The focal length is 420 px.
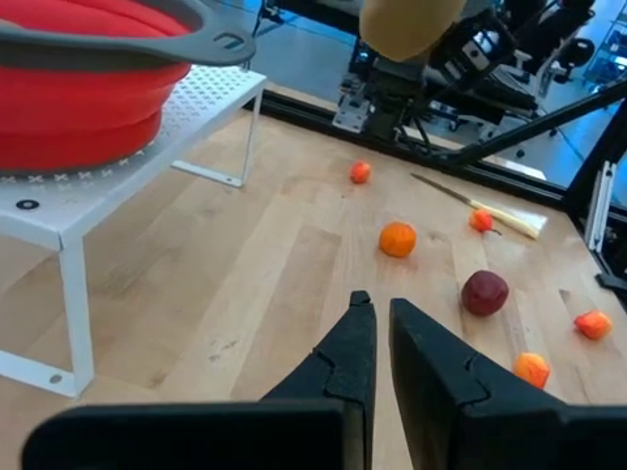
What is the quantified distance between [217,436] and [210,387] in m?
0.289

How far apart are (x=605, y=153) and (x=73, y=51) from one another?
2.464 ft

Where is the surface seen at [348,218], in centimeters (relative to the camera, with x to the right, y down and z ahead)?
(4.4, -2.0, 53.0)

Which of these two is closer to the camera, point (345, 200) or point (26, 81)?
point (26, 81)

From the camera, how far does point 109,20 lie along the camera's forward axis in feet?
0.987

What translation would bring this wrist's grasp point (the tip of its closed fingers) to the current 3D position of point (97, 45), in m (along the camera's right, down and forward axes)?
(-0.100, -0.093, 0.059)

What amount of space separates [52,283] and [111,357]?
0.089 metres

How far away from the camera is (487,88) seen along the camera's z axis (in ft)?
3.251

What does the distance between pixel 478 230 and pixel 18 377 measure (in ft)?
1.741

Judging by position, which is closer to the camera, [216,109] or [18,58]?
[18,58]

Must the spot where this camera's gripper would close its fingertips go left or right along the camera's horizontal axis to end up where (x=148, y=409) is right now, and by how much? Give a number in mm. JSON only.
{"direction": "left", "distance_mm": 31}

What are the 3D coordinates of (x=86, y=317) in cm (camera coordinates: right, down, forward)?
(-12.8, 4.7, 24.7)

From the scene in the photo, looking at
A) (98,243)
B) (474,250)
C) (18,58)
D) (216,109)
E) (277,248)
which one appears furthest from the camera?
(474,250)

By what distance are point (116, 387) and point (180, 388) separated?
0.041 m

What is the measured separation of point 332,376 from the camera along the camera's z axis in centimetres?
6.6

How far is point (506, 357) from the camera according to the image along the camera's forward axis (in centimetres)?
39.5

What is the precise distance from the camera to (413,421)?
81mm

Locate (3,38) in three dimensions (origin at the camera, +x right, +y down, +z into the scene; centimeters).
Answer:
(-10.7, -6.8, 15.3)

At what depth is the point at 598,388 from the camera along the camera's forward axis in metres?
0.386

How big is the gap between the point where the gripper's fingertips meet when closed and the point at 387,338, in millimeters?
284

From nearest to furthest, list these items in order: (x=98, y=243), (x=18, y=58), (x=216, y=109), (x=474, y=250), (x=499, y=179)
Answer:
(x=18, y=58) → (x=216, y=109) → (x=98, y=243) → (x=474, y=250) → (x=499, y=179)

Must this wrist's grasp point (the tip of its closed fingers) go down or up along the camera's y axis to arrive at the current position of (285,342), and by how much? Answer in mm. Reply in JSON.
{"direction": "down", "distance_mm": 69}

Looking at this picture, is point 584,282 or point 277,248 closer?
point 277,248

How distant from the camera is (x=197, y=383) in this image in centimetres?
30.3

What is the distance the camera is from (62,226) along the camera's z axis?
0.660ft

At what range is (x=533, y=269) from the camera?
538mm

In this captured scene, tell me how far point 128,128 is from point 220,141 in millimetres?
392
